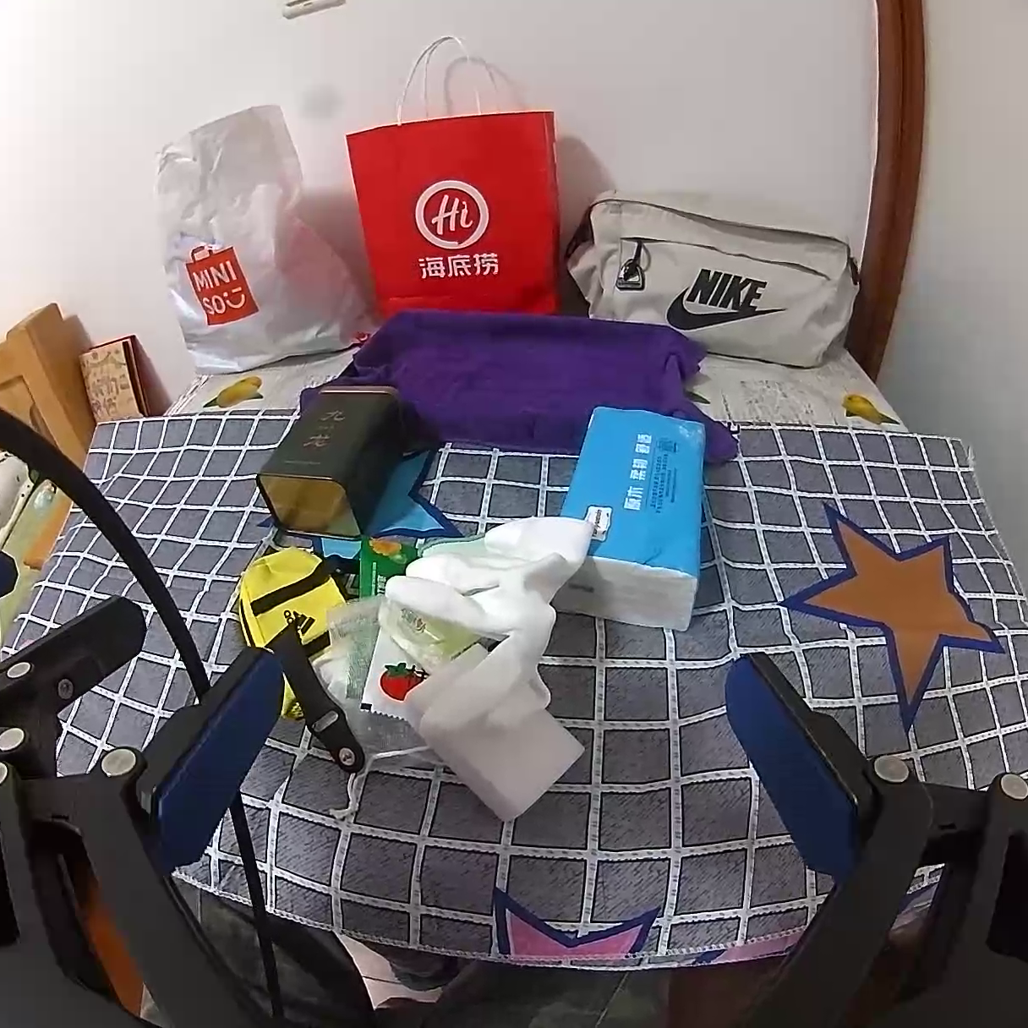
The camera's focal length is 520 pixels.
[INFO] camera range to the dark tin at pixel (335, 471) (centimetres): 35.0
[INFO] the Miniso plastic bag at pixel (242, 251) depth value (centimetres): 47.7
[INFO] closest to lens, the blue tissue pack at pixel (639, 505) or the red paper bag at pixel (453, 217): blue tissue pack
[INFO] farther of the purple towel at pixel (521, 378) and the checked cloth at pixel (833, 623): purple towel
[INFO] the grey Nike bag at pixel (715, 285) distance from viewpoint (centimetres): 51.8
